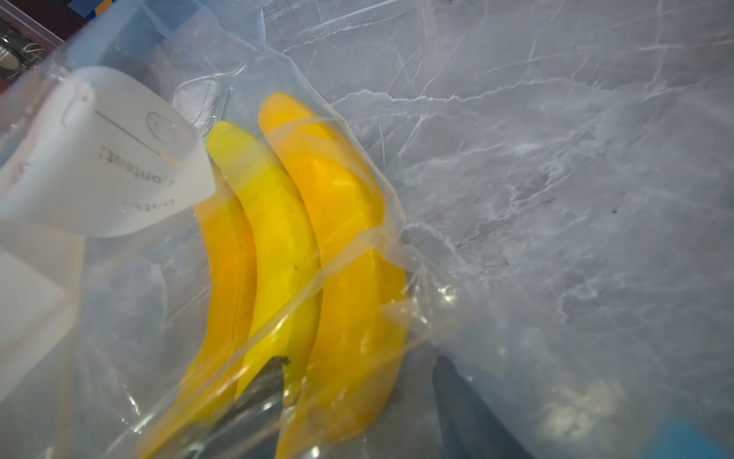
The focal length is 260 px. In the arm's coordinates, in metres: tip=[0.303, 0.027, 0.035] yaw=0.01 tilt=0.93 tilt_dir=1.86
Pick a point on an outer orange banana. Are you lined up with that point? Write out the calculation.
Outer orange banana: at (346, 246)
Going straight down, the gripper lands at: (381, 366)
Error right in the image: about -0.004 m
Error up in the image: about 0.043 m
Image right, in the arm's axes = (cos(yaw), sin(yaw)) = (cos(0.01), sin(0.01)) = (1.000, 0.010)
Image up, in the arm's axes = (-sin(yaw), cos(yaw)) = (-0.010, 1.000)
Move = error right * image right + error up * image up = -0.004 * (1.000, 0.010) + 0.043 * (-0.010, 1.000) = (-0.004, 0.043) m
Target = tip + move = (0.303, 0.027) + (-0.004, 0.043) = (0.299, 0.070) m
Length of the move = sqrt((-0.004)^2 + 0.043^2) = 0.043 m
Lined up (within 0.02 m)? 0.043 >= 0.02, so no
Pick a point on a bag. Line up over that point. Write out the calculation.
Bag: at (119, 318)
Going straight down, the gripper lands at: (381, 366)
Error right in the image: about -0.197 m
Error up in the image: about 0.024 m
Image right, in the arm's axes = (cos(yaw), sin(yaw)) = (cos(0.01), sin(0.01)) = (1.000, 0.010)
Image up, in the arm's axes = (-sin(yaw), cos(yaw)) = (-0.010, 1.000)
Move = error right * image right + error up * image up = -0.197 * (1.000, 0.010) + 0.024 * (-0.010, 1.000) = (-0.197, 0.022) m
Target = tip + move = (0.303, 0.027) + (-0.197, 0.022) = (0.106, 0.049) m
Length of the move = sqrt((-0.197)^2 + 0.022^2) = 0.198 m
Lined up before moving (within 0.02 m)? 0.198 >= 0.02, so no
